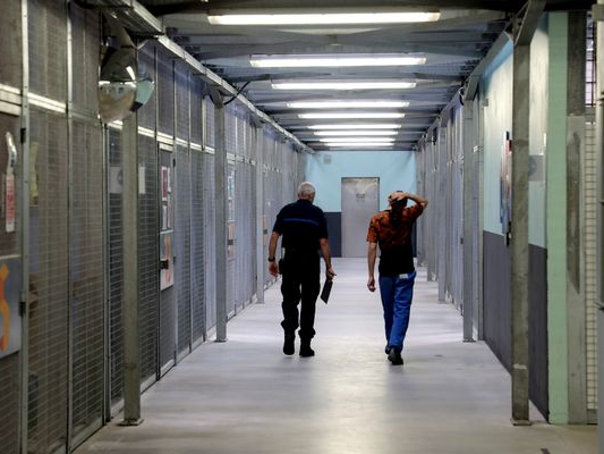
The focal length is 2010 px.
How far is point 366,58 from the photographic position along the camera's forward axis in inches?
677

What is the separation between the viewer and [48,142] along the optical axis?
10.2m

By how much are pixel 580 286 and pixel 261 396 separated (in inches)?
114

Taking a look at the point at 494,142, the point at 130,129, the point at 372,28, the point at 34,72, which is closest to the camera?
the point at 34,72

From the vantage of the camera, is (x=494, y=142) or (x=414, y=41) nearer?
(x=414, y=41)

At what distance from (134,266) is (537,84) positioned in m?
2.91

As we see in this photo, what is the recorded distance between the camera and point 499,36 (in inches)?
591

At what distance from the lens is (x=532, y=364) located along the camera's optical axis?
13639 mm

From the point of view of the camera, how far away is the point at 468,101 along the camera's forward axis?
66.7 feet

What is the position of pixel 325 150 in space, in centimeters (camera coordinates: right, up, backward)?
(58, 185, -4853)

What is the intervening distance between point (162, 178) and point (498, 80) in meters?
3.76

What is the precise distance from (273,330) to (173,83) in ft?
17.7

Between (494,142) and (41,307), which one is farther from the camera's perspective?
(494,142)

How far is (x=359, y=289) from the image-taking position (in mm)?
31212

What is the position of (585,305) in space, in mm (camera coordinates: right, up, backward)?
(1731, -481, -12259)

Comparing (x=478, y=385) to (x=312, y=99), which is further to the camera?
(x=312, y=99)

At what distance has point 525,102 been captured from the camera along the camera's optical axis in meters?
12.3

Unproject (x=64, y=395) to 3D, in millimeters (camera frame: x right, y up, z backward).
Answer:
(-1274, -901, -10756)

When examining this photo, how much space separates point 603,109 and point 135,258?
13.7ft

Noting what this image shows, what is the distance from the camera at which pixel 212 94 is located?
19.7m

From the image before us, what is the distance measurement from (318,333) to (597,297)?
39.0ft

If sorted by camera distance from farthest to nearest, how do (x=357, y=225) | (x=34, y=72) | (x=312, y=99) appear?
1. (x=357, y=225)
2. (x=312, y=99)
3. (x=34, y=72)

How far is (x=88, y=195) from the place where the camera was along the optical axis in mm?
11643
